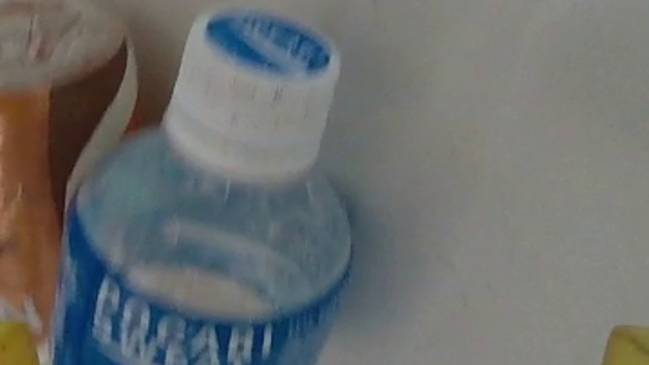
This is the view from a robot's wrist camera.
**Question:** Wedging a spacer between the blue-labelled bottle at (x=208, y=279) and the orange-brown bottle at (x=8, y=143), should it be placed just left or right of the orange-brown bottle at (x=8, y=143) in the image?
**Answer:** right

**Question:** Is the blue-labelled bottle at (x=208, y=279) closer to the image's right edge than to its left edge?
**Answer:** no

**Question:** If the items were listed from top to bottom as they appear in the image, would the blue-labelled bottle at (x=208, y=279) come before the orange-brown bottle at (x=8, y=143)?
**Answer:** no

